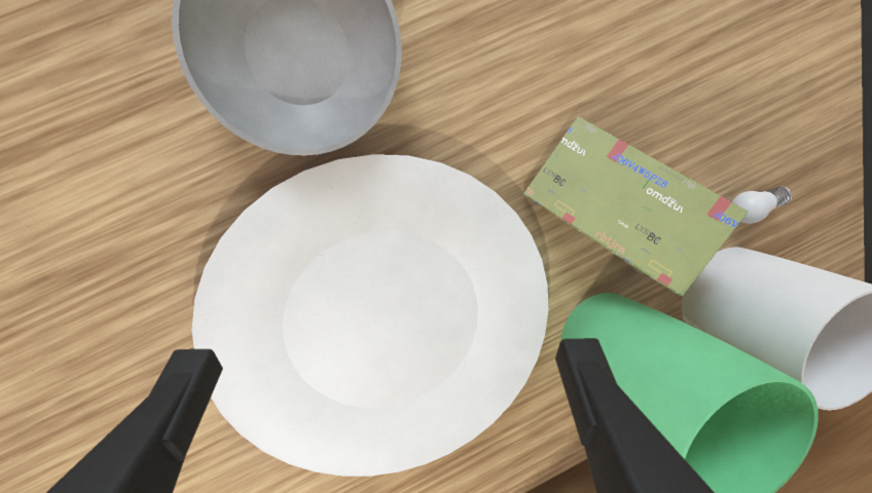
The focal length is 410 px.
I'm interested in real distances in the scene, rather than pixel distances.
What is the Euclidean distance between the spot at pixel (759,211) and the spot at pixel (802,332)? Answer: Roughly 10.9 centimeters
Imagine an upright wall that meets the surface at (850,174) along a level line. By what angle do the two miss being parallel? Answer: Roughly 90 deg
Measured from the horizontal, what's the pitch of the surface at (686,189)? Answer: Roughly 35 deg
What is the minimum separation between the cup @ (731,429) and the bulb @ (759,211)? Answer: Roughly 11.4 centimeters
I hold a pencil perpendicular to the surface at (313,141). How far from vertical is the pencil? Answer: Roughly 53 deg
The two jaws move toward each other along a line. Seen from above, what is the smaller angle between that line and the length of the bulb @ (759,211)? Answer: Roughly 15 deg
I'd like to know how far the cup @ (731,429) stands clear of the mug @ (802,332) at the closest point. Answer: Roughly 2.2 centimeters
